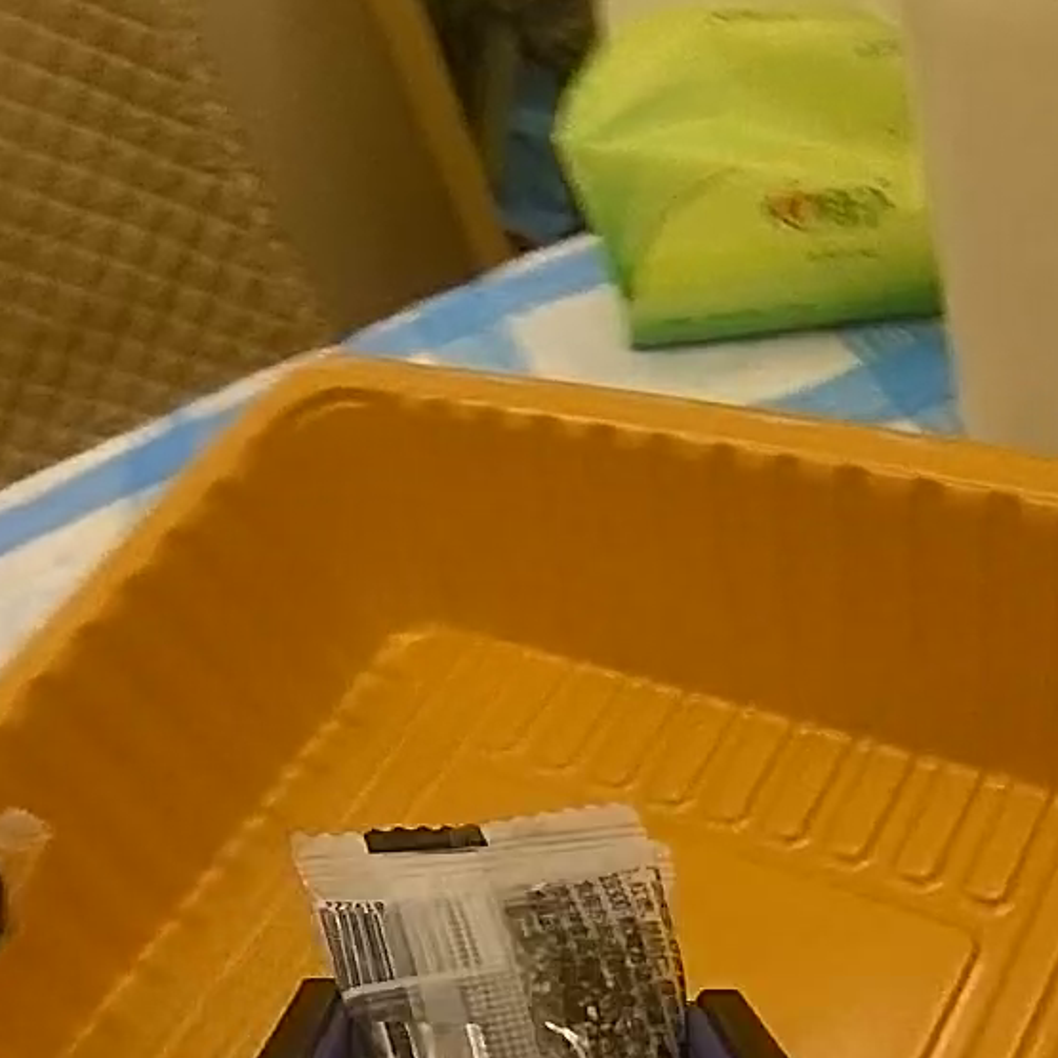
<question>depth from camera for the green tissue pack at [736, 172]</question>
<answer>around 368 millimeters</answer>
